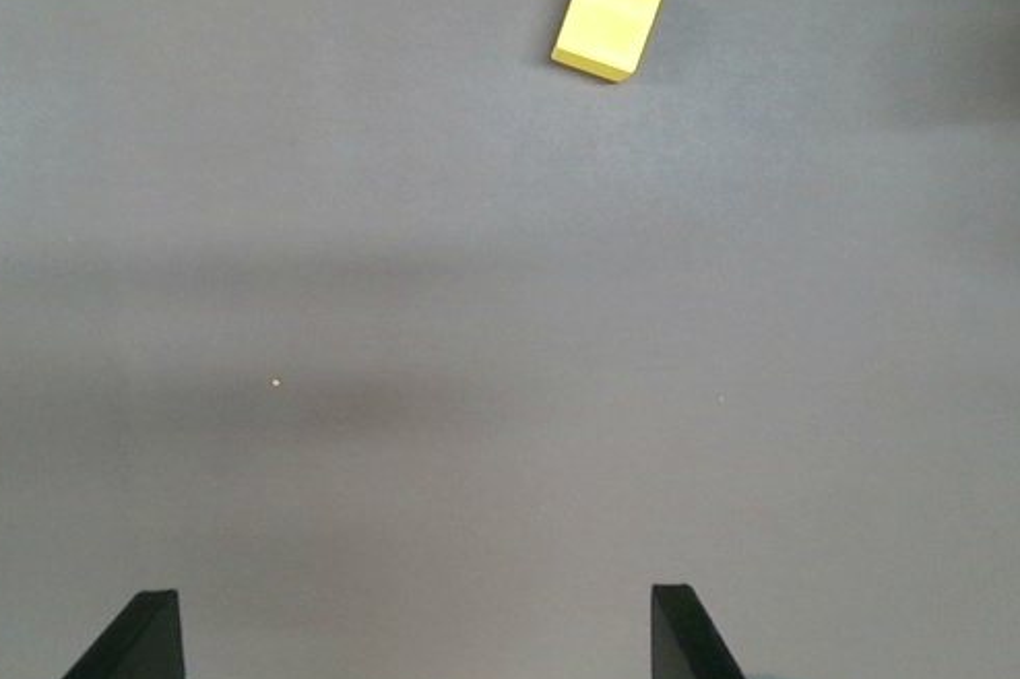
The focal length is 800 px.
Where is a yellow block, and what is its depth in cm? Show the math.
Position in the image: (614, 9)
Edge pixels: (568, 12), (644, 39)
Size in the image = √((644 - 568)² + (39 - 12)²) = 81 px
Real size ≈ 4.8 cm
Depth = focal length · real size / size in the image = 800 · 4.8 / 81 = 47.4 cm
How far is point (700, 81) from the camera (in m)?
0.53
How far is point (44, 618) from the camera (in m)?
0.61
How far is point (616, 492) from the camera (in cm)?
57.4
